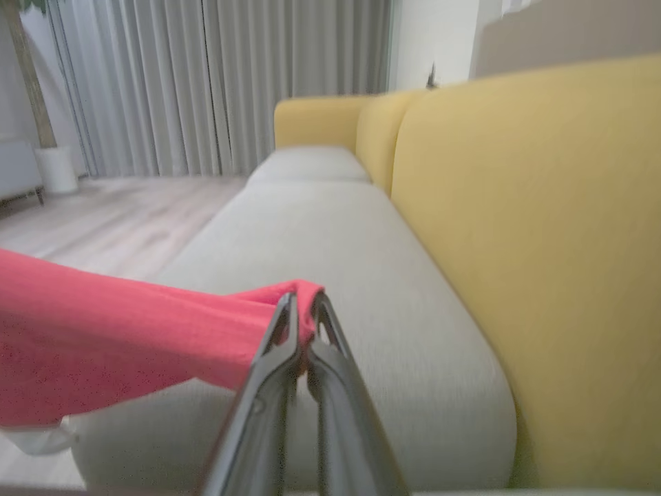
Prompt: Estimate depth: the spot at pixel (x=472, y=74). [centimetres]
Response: 138.6 cm

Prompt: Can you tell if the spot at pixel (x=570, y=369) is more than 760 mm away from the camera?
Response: no

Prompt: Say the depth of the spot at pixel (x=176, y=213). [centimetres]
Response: 215.3 cm

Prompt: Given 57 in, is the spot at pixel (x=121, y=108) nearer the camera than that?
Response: no

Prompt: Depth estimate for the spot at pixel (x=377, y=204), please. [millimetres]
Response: 1013 mm

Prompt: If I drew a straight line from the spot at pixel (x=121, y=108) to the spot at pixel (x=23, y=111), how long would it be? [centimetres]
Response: 78.5 cm

